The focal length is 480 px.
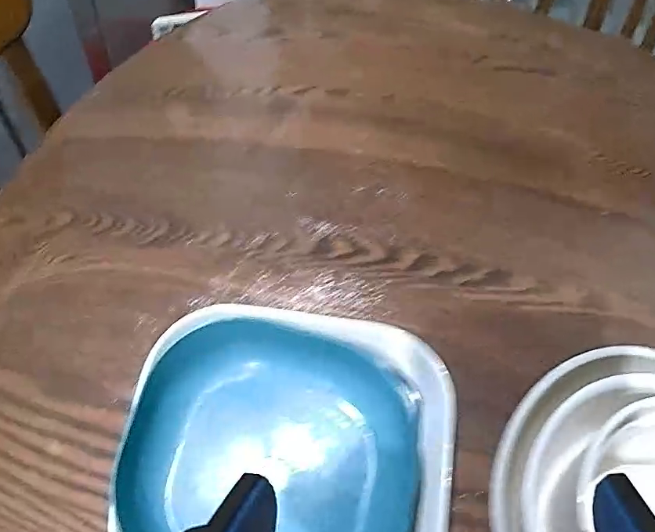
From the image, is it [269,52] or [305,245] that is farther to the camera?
[269,52]

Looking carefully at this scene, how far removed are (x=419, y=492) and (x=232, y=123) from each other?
0.289m

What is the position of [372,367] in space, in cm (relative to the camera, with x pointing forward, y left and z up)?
(20.1, -1.9, -4.3)

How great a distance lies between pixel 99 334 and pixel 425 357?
7.24 inches

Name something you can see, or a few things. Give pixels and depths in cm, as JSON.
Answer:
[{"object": "blue bowl", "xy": [327, 494], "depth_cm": 19.0}, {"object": "white square plate", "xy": [434, 389], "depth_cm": 20.2}]

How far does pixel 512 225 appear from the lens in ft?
0.947

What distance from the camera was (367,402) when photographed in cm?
20.4

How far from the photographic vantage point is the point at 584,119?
358mm

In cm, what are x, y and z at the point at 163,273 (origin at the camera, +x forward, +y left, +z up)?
(27.7, 9.9, -0.1)

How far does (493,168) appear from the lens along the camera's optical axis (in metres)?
0.319

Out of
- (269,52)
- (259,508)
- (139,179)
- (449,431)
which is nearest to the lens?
(259,508)

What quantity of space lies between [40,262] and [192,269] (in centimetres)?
12.2

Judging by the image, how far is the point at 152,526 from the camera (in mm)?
178

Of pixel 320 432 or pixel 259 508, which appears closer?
pixel 259 508

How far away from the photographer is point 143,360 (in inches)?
9.66

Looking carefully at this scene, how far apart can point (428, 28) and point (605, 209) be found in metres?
0.264

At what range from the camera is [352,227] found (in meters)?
0.289

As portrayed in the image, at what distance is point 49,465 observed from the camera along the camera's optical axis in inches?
8.41
